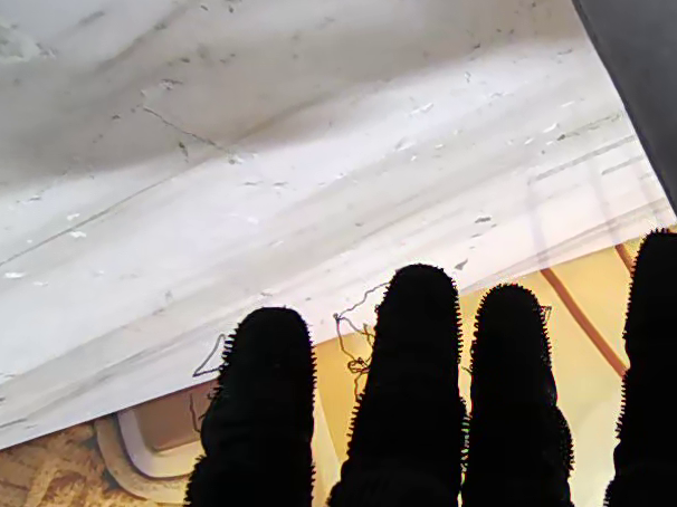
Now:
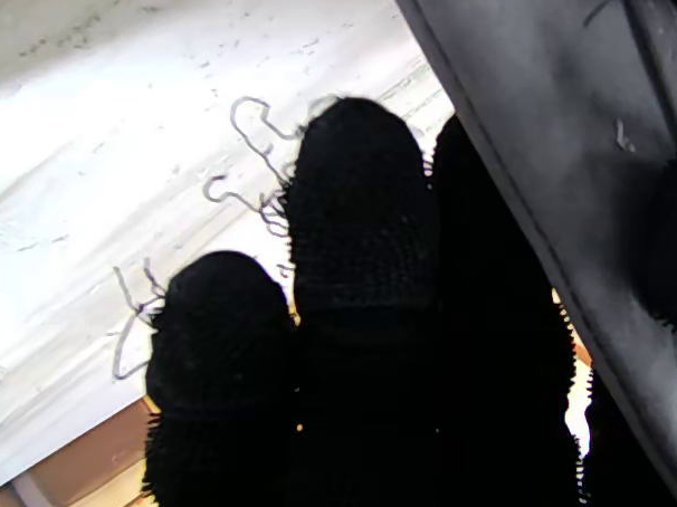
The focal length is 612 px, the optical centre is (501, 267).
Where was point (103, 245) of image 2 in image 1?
[305, 202]
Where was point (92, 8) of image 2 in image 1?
out of view
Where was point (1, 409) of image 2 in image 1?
[148, 337]
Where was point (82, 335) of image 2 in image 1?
[242, 286]
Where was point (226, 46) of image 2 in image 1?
[501, 32]
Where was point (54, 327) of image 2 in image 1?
[227, 271]
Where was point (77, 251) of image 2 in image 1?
[284, 201]
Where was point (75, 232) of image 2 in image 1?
[292, 181]
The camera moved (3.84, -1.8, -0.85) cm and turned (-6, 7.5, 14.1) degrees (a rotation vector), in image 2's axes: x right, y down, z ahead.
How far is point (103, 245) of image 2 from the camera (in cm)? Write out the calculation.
In image 1: (305, 202)
Lens distortion: small
Corrected for the turn = (305, 202) rotated by (6, -7.5, -14.1) degrees = (191, 195)
Disparity in x = 191 - 103 = 88 px
Pixels from centre = 191 - 501 = -310 px
Depth = (focal length * move right - pixels from centre * move ahead) / disparity = (612 * 3.84 - (-310) * (-0.85)) / 88 = (2350.08 - 263.5) / 88 = 2086.58 / 88 = 23.7 cm
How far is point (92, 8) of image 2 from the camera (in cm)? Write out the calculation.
In image 1: out of view, so can't triangulate
Estimated depth ~ 13.6 cm
